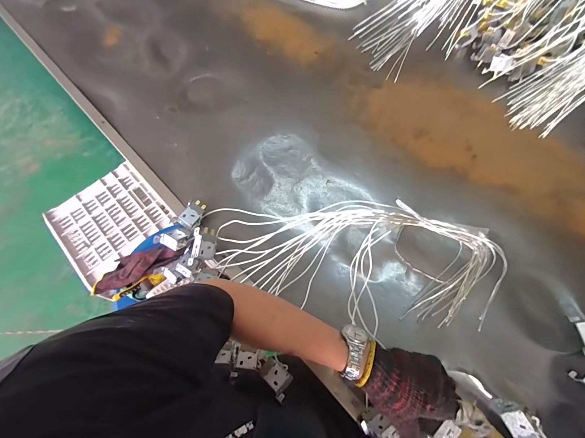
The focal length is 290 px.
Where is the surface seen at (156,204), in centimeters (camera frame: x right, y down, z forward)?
(-42.0, -4.6, 88.9)

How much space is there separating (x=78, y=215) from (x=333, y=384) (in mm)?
901

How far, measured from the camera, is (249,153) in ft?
2.141

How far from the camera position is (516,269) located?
0.519m

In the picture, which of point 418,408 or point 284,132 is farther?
point 284,132

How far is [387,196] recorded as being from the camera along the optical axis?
1.917 ft

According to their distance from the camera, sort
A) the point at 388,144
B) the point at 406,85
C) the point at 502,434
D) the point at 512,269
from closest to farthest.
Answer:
1. the point at 502,434
2. the point at 512,269
3. the point at 388,144
4. the point at 406,85

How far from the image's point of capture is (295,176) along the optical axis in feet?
2.065

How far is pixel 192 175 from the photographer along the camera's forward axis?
2.086 feet

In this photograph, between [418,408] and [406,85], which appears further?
[406,85]

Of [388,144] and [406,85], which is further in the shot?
[406,85]

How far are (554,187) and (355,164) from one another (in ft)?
1.338

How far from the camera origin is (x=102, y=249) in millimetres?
850

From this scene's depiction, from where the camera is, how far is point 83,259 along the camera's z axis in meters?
0.832

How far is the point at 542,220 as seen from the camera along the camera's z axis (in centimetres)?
55.6

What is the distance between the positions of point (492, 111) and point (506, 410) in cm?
62.0

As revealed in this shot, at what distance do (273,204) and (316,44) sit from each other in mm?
527

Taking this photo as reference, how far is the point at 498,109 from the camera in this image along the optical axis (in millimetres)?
685

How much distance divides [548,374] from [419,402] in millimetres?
270

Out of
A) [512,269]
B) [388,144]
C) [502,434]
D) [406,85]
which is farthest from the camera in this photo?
[406,85]

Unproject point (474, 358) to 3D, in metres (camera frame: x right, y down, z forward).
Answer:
(0.299, 0.230, 0.471)

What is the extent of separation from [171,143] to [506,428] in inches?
31.25

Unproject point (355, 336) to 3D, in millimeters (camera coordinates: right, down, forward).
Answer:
(85, 158, 385)
